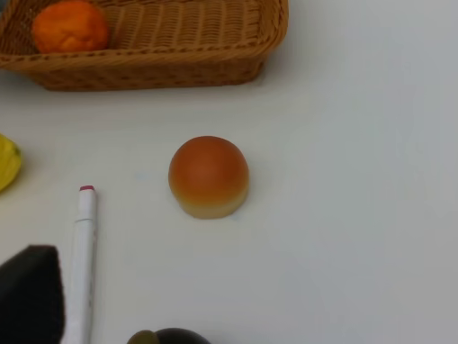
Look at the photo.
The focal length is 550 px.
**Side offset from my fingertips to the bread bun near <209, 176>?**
left: 27 mm

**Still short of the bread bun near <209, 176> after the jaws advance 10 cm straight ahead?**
yes

